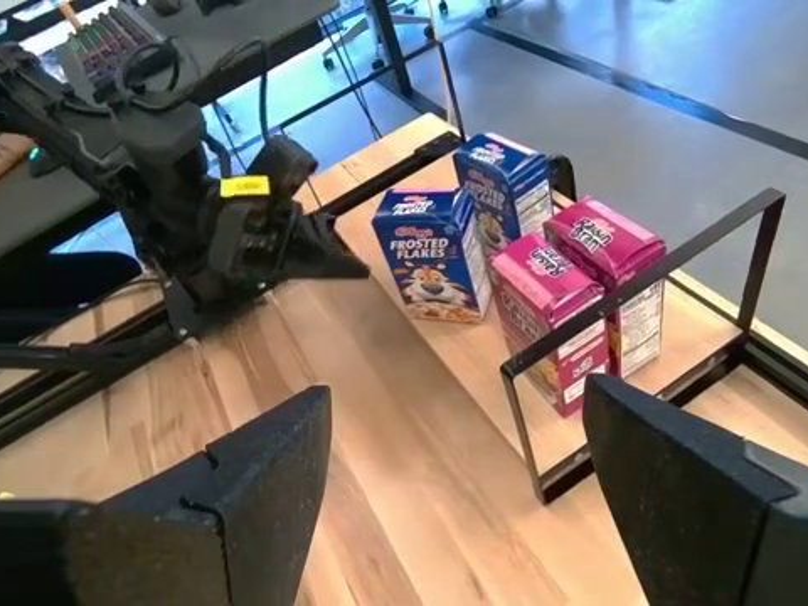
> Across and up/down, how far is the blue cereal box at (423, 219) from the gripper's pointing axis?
Right: 2 mm / down: 32 mm.
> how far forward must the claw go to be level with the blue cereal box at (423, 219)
323 mm.
